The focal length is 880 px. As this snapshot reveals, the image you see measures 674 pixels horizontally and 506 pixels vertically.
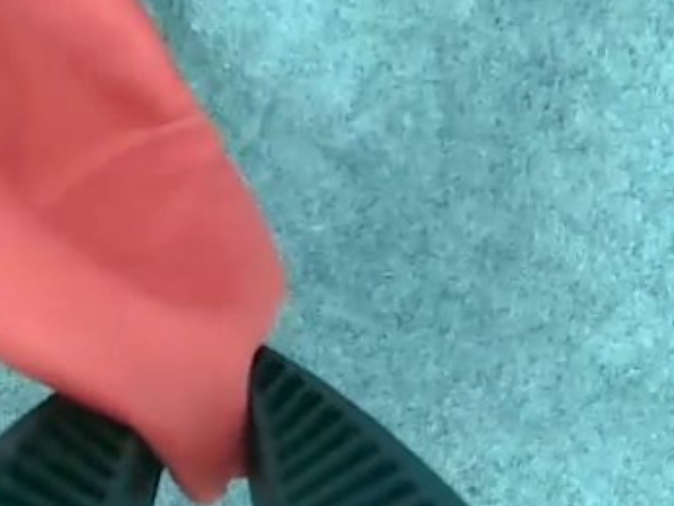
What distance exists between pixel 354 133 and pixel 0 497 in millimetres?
142

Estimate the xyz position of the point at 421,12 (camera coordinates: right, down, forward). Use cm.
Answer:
(2.1, -5.9, 21.7)

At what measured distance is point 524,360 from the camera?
0.254 m

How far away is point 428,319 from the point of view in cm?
23.9

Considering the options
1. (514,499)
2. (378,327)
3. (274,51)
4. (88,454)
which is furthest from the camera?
(514,499)

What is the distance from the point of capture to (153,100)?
17.9 cm

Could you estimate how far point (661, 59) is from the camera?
24.8cm

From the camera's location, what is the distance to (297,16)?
205 mm

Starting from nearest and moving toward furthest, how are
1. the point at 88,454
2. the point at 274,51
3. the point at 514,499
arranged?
the point at 88,454
the point at 274,51
the point at 514,499

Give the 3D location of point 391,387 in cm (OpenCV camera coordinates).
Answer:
(1.4, 3.6, 23.9)

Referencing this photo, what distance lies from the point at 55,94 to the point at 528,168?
12.7 cm

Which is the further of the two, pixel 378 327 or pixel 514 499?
pixel 514 499

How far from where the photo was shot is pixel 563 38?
0.234 meters

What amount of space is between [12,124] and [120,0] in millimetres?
33

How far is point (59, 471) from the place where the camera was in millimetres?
99

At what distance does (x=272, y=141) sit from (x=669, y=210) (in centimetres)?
12.3

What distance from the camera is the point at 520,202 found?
0.241m

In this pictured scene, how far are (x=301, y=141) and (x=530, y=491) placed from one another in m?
0.127

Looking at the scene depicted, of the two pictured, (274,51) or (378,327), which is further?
(378,327)

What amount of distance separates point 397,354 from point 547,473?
0.065 m

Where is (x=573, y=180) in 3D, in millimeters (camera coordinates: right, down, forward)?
(65, -20, 246)

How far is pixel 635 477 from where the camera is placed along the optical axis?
28.0 cm

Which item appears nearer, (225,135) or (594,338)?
(225,135)
